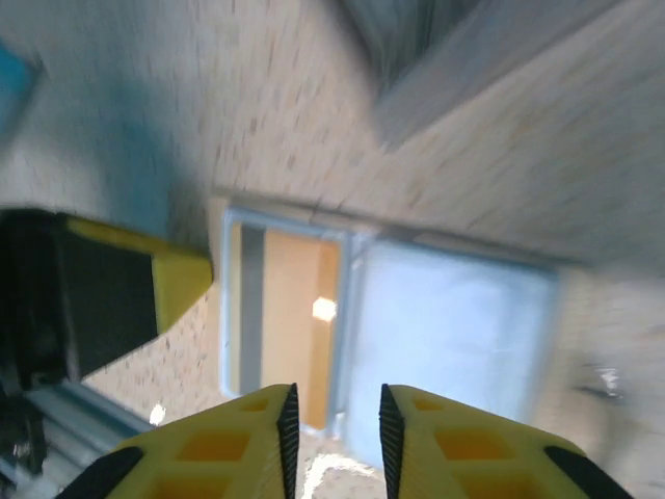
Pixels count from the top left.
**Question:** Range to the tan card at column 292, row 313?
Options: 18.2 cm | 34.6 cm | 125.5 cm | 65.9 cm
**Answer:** 18.2 cm

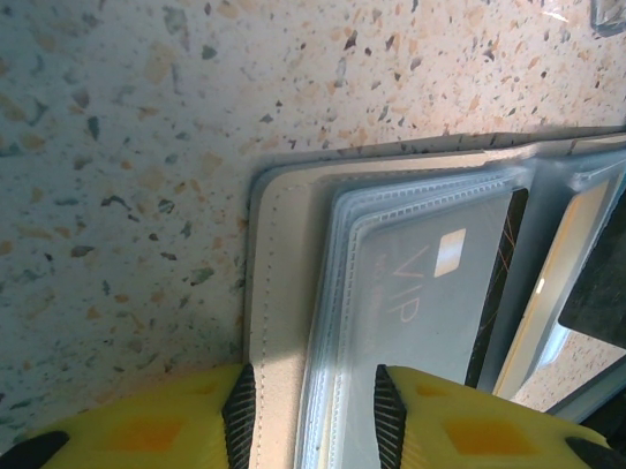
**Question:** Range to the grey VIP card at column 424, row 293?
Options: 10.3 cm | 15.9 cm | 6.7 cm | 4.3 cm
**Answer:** 10.3 cm

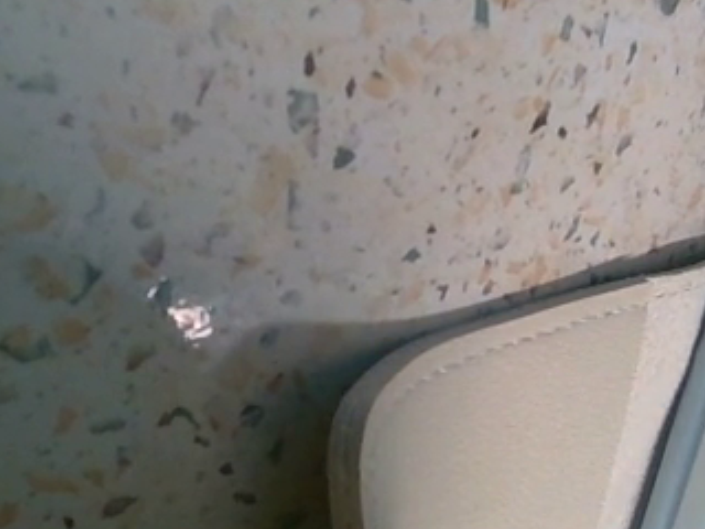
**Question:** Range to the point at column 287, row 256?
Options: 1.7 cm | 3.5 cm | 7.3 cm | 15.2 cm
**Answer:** 7.3 cm

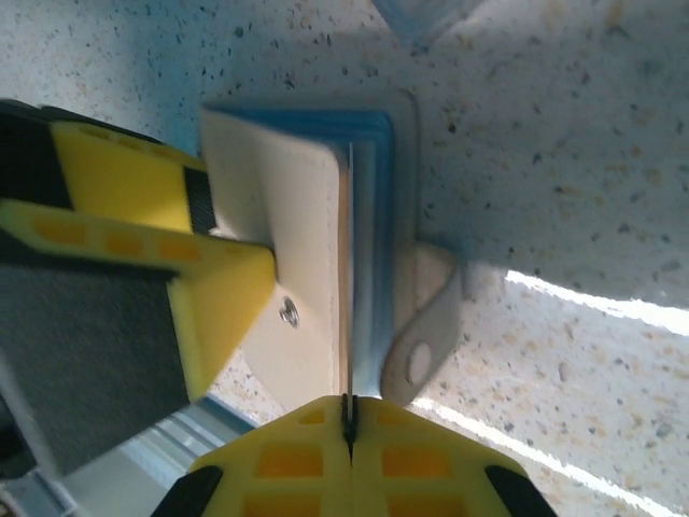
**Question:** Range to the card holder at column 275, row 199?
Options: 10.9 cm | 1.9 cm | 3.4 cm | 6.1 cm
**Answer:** 10.9 cm

